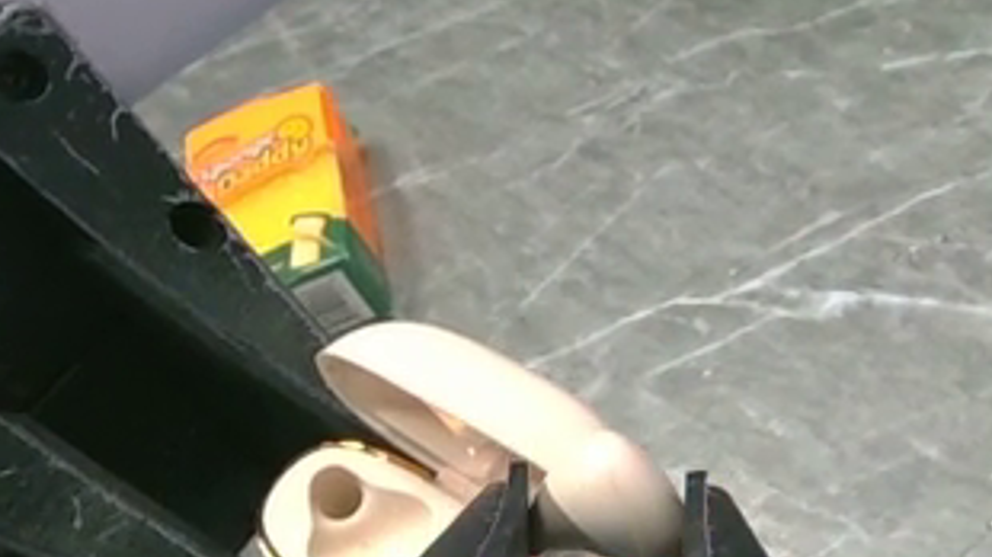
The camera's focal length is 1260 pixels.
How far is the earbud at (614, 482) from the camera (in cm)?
14.5
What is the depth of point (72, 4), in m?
0.685
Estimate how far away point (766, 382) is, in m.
0.498
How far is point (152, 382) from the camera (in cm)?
21.6
